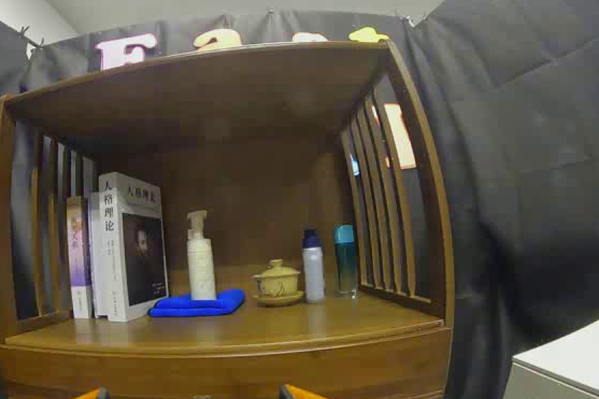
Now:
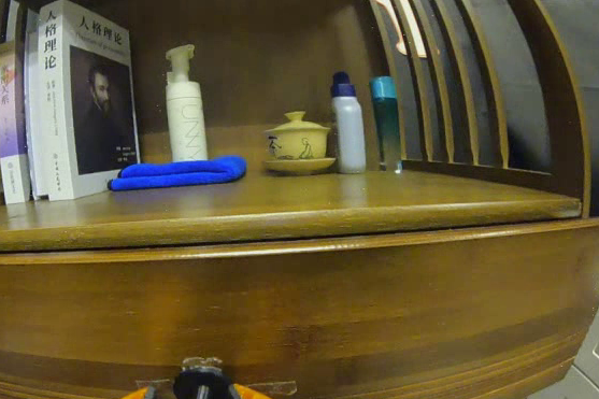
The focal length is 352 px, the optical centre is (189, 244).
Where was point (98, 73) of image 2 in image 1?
[140, 231]
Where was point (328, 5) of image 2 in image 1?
[310, 155]
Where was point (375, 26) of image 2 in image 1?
[346, 171]
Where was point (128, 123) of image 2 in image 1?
[160, 263]
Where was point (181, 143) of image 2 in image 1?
[197, 284]
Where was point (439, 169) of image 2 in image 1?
[377, 294]
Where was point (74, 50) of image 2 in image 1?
[125, 215]
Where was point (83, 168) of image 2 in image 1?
[132, 301]
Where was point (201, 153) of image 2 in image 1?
[210, 291]
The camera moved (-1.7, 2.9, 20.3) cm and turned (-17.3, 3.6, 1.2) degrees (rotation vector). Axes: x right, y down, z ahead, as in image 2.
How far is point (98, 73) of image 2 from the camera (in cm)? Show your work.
Same point in image 1: (140, 231)
Lens distortion: too large to triangulate
Depth by eye ≈ 36.5 cm
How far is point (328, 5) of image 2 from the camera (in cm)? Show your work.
Same point in image 1: (310, 155)
Lens distortion: too large to triangulate
Depth by eye ≈ 40.1 cm
